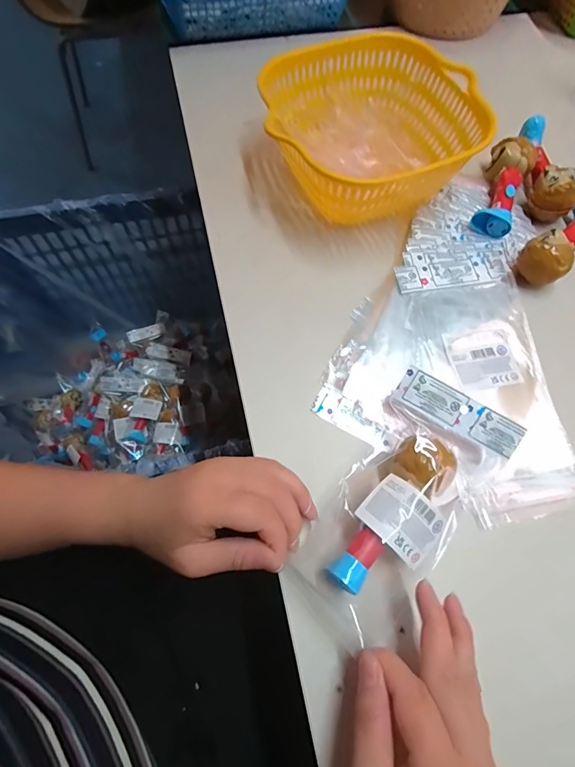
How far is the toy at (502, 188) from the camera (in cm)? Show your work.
Edge pixels: (521, 137), (485, 236)
True span ≈ 10.9 cm
Span in pixels = sqrt((521 - 485)^2 + (236 - 137)^2) = 105 px
Focal length ≈ 390 px
Depth = focal length * true span / span in pixels = 390 * 10.9 / 105 = 40.5 cm
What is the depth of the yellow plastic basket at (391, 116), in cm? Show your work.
Edge pixels: (287, 164), (472, 71)
True span ≈ 21.4 cm
Span in pixels = sqrt((472 - 287)^2 + (164 - 71)^2) = 207 px
Depth = focal length * true span / span in pixels = 390 * 21.4 / 207 = 40.3 cm
